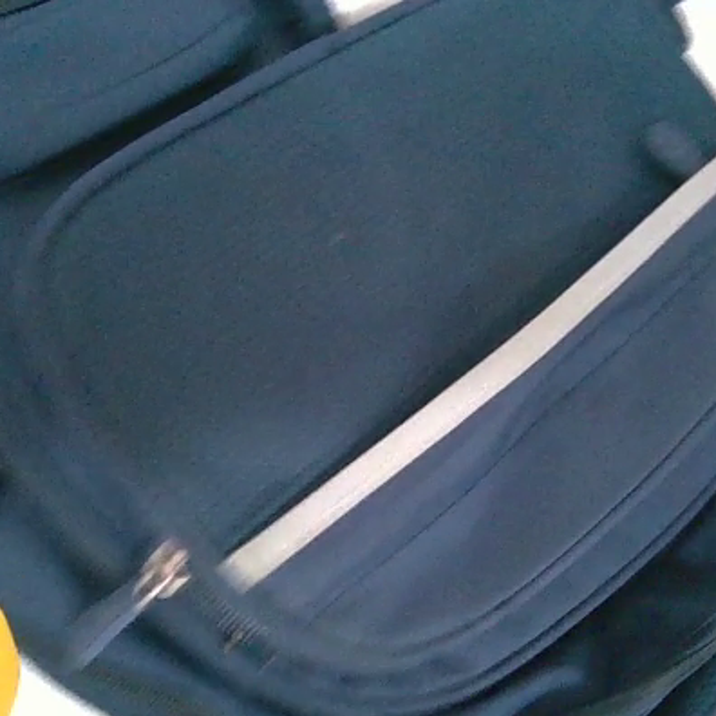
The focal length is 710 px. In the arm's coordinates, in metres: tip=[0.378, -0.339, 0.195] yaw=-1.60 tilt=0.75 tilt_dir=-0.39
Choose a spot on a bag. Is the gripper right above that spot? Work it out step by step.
Bag: at (342, 378)
Where the gripper would land: (266, 609)
Offset right in the picture ≈ 0.017 m
Offset up in the picture ≈ 0.061 m
Picture right, in the arm's axes = (cos(yaw), sin(yaw)) = (cos(-1.60), sin(-1.60)) = (-0.029, -1.000)
Picture up, in the arm's axes = (-sin(yaw), cos(yaw)) = (1.000, -0.029)
Move = offset right * picture right + offset up * picture up = 0.017 * (-0.029, -1.000) + 0.061 * (1.000, -0.029) = (0.061, -0.019) m
Target = tip + move = (0.378, -0.339) + (0.061, -0.019) = (0.439, -0.358) m
Distance to move = sqrt(0.061^2 + (-0.019)^2) = 0.064 m
Lined up (within 0.02 m)? 0.064 >= 0.02, so no
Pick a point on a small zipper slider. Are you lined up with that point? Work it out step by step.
Small zipper slider: at (165, 574)
Where the gripper would land: (266, 609)
Offset right in the picture ≈ -0.025 m
Offset up in the picture ≈ 0.008 m
Picture right, in the arm's axes = (cos(yaw), sin(yaw)) = (cos(-1.60), sin(-1.60)) = (-0.029, -1.000)
Picture up, in the arm's axes = (-sin(yaw), cos(yaw)) = (1.000, -0.029)
Move = offset right * picture right + offset up * picture up = -0.025 * (-0.029, -1.000) + 0.008 * (1.000, -0.029) = (0.009, 0.025) m
Target = tip + move = (0.378, -0.339) + (0.009, 0.025) = (0.387, -0.314) m
Distance to move = sqrt(0.009^2 + 0.025^2) = 0.027 m
Lined up (within 0.02 m)? 0.027 >= 0.02, so no
